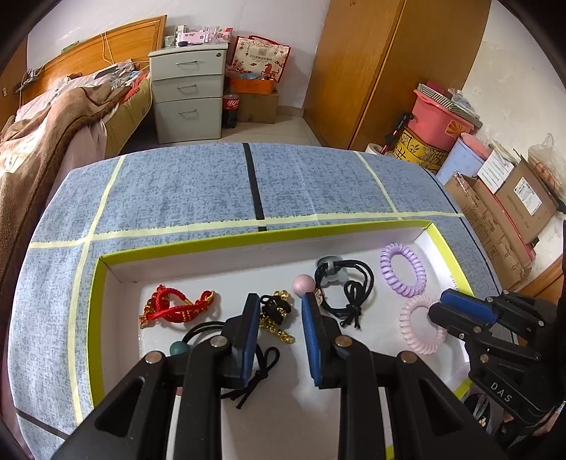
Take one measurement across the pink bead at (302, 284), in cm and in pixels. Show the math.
Physical span ≈ 1.5 cm
Endpoints: (292, 288), (314, 281)
Span in the image = sqrt((314 - 292)^2 + (288 - 281)^2) = 23 px
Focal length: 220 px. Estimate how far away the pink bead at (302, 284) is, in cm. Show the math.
Depth = focal length * physical span / span in the image = 220 * 1.5 / 23 = 14.3 cm
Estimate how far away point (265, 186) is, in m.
0.20
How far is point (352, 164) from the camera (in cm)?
25.5
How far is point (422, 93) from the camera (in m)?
0.62
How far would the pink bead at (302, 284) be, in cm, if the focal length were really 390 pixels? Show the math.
Depth = focal length * physical span / span in the image = 390 * 1.5 / 23 = 25.4 cm
